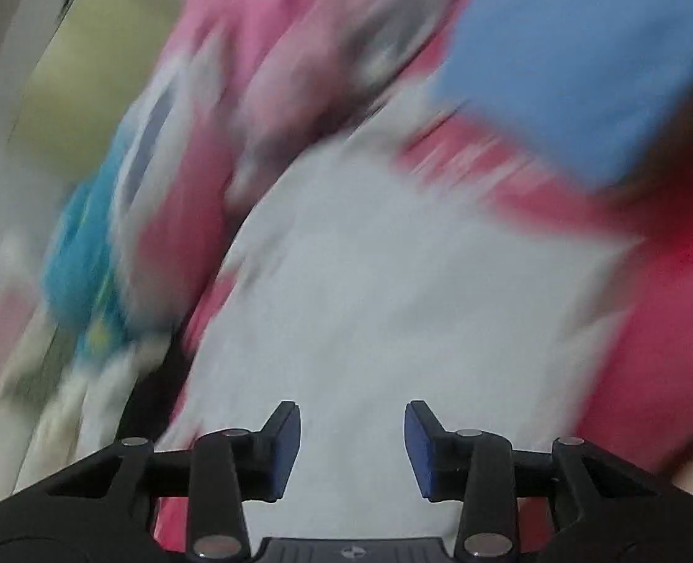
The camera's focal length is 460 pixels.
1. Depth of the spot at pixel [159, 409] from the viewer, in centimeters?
70.4 centimeters.
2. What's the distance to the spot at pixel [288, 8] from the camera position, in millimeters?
774 millimeters.
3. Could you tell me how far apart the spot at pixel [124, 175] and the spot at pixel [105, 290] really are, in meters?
0.256 meters.
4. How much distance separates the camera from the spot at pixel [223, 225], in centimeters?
83.3 centimeters.
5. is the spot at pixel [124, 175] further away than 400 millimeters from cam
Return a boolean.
True
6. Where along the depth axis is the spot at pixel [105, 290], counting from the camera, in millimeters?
878 millimeters.
